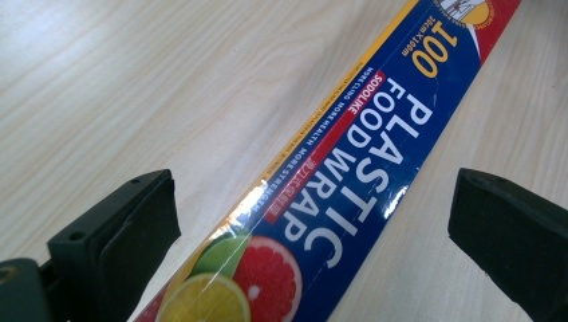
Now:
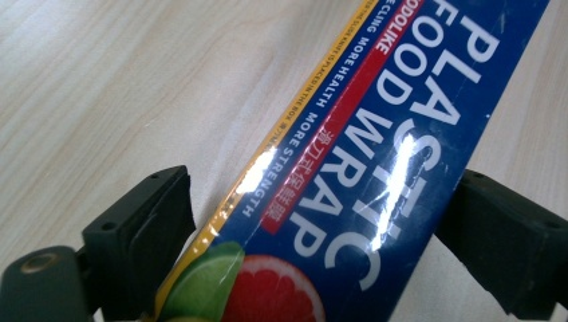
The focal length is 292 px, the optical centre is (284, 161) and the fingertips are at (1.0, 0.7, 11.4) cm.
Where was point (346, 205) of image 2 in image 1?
[321, 210]
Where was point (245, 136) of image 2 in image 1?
[252, 165]
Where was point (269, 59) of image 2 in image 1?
[276, 109]
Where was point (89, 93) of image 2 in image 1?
[136, 122]
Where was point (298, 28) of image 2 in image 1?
[299, 89]
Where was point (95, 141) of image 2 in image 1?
[136, 159]
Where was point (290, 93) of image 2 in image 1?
[289, 135]
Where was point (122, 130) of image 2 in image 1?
[158, 153]
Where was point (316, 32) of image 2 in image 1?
[313, 92]
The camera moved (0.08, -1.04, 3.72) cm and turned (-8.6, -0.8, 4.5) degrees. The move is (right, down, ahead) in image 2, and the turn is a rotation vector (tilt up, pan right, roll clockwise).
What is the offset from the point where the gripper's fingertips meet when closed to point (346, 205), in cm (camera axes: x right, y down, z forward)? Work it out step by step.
Same point in image 1: (321, 210)
Lens distortion: small
Without the rotation = (321, 210) rotated by (8.6, 0.8, -4.5) degrees = (327, 163)
Disparity in y = 163 − 205 = -42 px
Pixels from centre = 163 − 161 = 2 px
Depth = (focal length × move down − pixels from centre × move ahead) / disparity = (292 × (-1.04) − 2 × 3.72) / (-42) = (-303.68 − 7.44) / (-42) = -311.12 / (-42) = 7.4 cm
Right of the camera = (x − centre x) × depth / focal length = (346 − 284) × 7.4 / 292 = 1.6 cm
Down from the camera = (y − centre y) × depth / focal length = (205 − 161) × 7.4 / 292 = 1.1 cm
Offset = (right, down, depth) − fingertips = (1.6, 1.1, 7.4) − (1.0, 0.7, 11.4) = (0.6, 0.4, -4.0) cm
Is that point where the fingertips would close? maybe
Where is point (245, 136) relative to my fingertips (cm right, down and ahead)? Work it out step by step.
Same point in image 1: (252, 165)
Lens distortion: small
Without the rotation = (252, 165) rotated by (8.6, 0.8, -4.5) degrees = (255, 123)
Disparity in y = 123 − 136 = -13 px
Pixels from centre = 123 − 161 = -38 px
Depth = (focal length × move down − pixels from centre × move ahead) / disparity = (292 × (-1.04) − (-38) × 3.72) / (-13) = (-303.68 − (-141.36)) / (-13) = -162.32 / (-13) = 12.5 cm
Right of the camera = (x − centre x) × depth / focal length = (245 − 284) × 12.5 / 292 = -1.7 cm
Down from the camera = (y − centre y) × depth / focal length = (136 − 161) × 12.5 / 292 = -1.1 cm
Offset = (right, down, depth) − fingertips = (-1.7, -1.1, 12.5) − (1.0, 0.7, 11.4) = (-2.7, -1.8, 1.1) cm
Is that point where the fingertips would close? no
